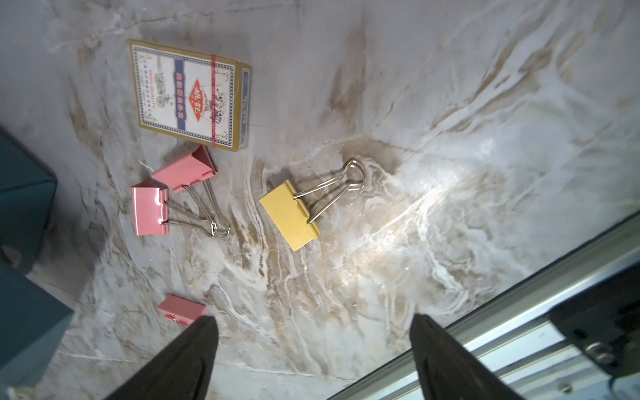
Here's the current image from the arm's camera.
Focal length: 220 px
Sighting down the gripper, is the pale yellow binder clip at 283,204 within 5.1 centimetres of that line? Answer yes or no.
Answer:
yes
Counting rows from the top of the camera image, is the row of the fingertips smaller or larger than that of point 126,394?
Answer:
smaller
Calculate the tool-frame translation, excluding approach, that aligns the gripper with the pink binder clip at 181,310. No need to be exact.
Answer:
16 centimetres left and 13 centimetres down
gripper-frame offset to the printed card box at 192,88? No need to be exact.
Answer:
9 centimetres left, 8 centimetres up and 11 centimetres forward
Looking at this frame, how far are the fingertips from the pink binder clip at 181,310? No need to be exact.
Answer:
24 centimetres
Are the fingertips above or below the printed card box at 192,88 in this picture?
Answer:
below
